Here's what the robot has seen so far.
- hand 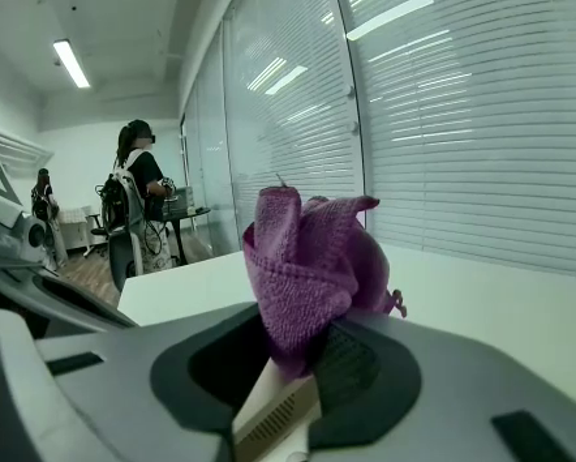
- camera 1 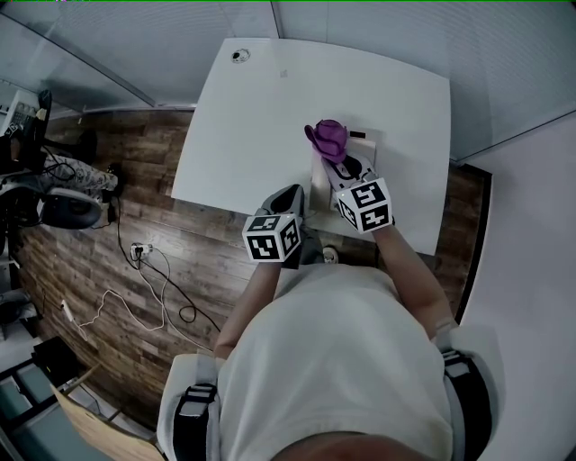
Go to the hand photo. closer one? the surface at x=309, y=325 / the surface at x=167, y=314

The surface at x=309, y=325.

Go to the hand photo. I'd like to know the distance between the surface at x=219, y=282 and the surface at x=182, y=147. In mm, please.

Roughly 4340 mm.

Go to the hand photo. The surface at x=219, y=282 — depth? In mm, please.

Roughly 397 mm.

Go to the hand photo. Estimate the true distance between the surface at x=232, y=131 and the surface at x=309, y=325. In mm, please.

Roughly 1420 mm.

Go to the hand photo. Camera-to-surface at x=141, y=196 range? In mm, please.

Roughly 1206 mm.

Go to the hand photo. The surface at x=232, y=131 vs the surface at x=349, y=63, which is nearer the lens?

The surface at x=349, y=63.

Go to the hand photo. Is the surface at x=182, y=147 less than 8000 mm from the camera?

Yes.

